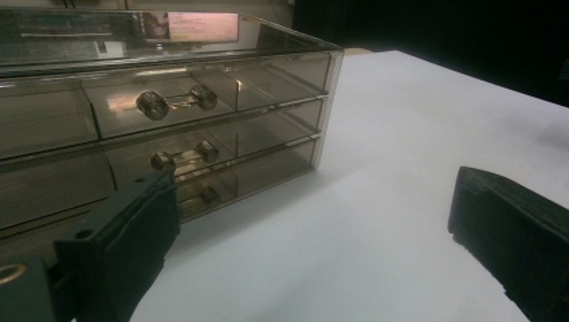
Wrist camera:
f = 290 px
<question>how wide would u say the short metal stub at column 153, row 105 is
(in cm)</question>
<answer>1.5</answer>
<question>What depth would a depth sensor at the camera report for the short metal stub at column 153, row 105? (in cm)</question>
<answer>12.8</answer>
